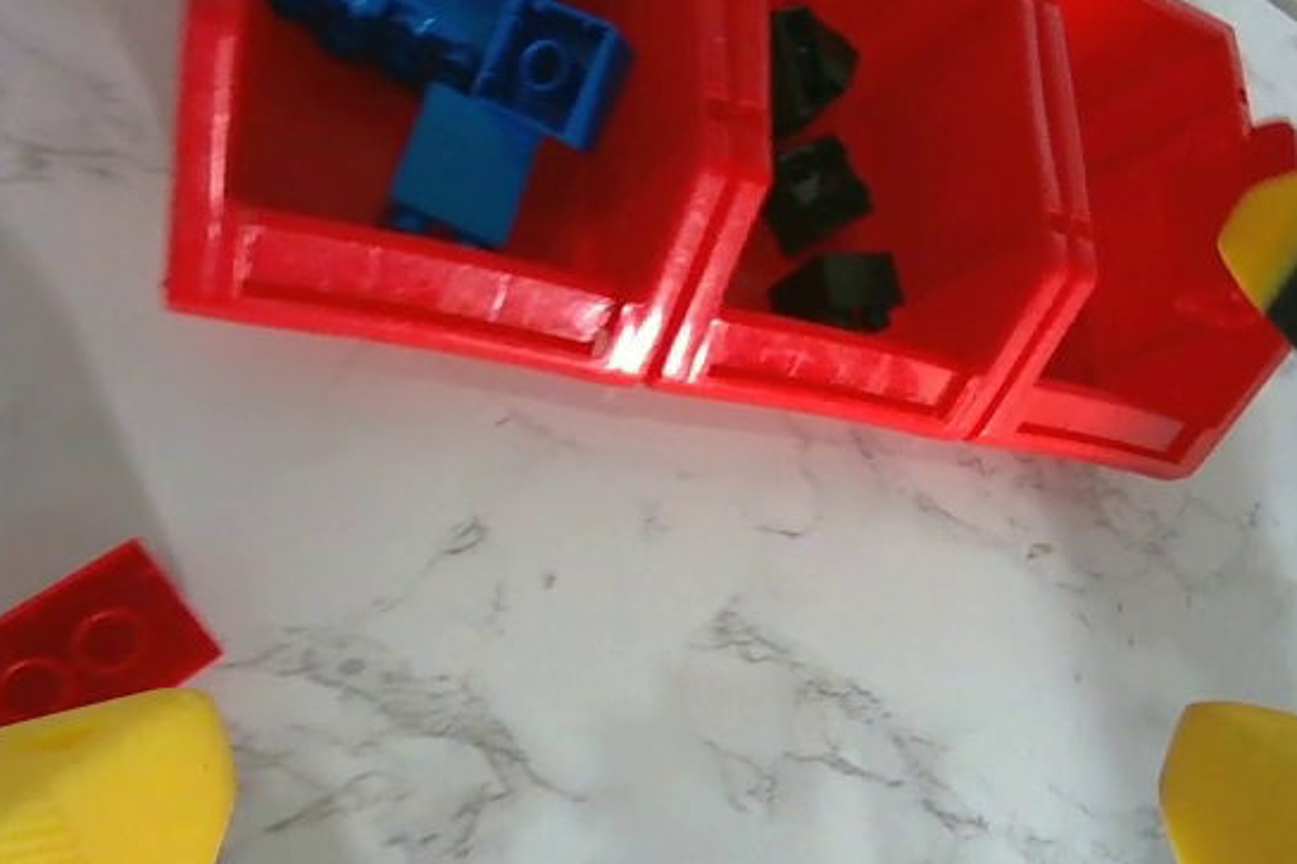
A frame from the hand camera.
Reading the image from its top edge downward, does the red lego located at (x=110, y=631) come before the blue plastic brick located at (x=555, y=65)?

no

If something struck the red lego located at (x=110, y=631) on its left as seen in the photo, would the red lego located at (x=110, y=631) move toward the middle or the edge of the frame?

the middle

